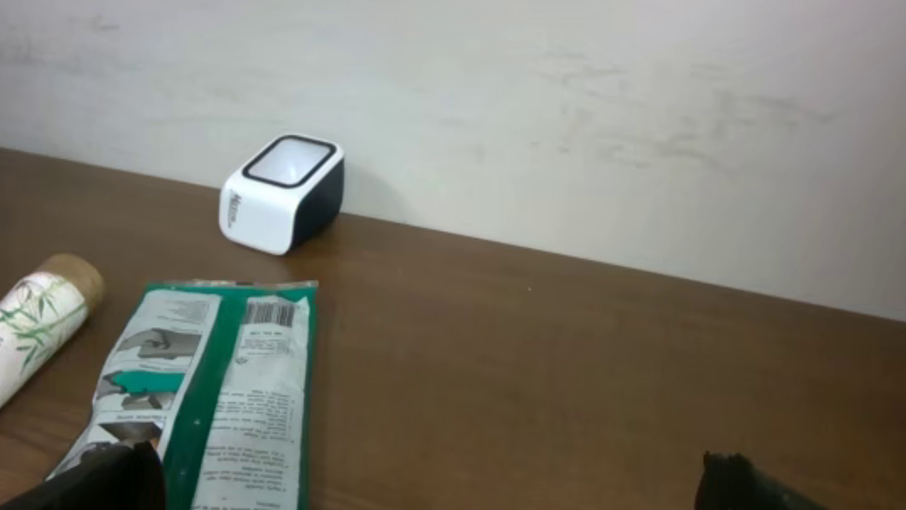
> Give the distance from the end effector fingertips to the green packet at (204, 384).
276 mm
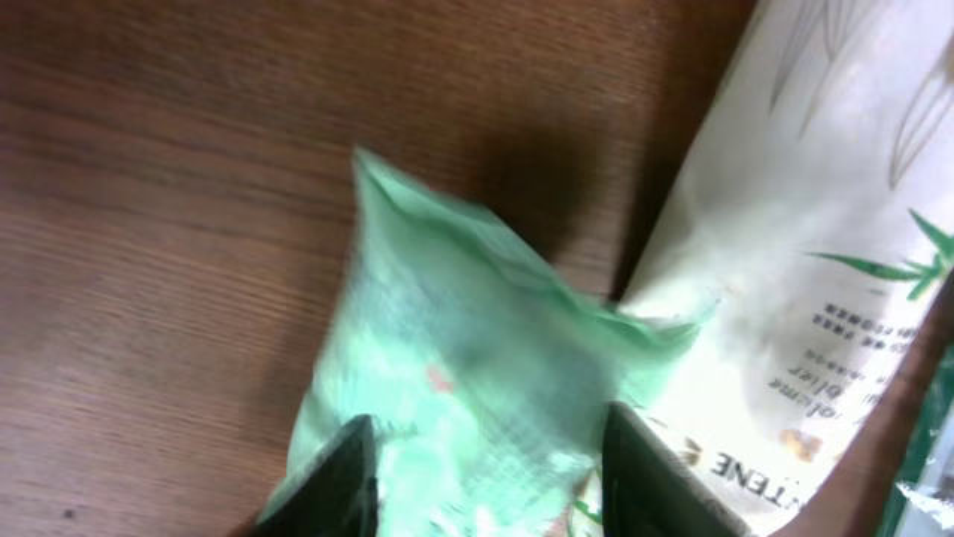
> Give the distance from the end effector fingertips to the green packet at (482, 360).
16 mm
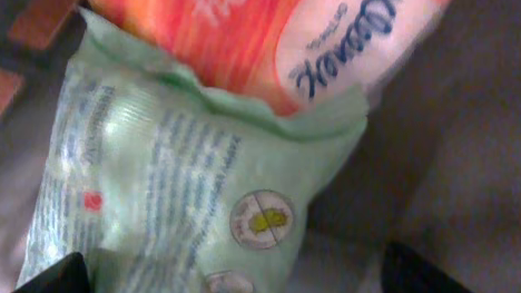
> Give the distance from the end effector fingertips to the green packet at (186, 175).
36 mm
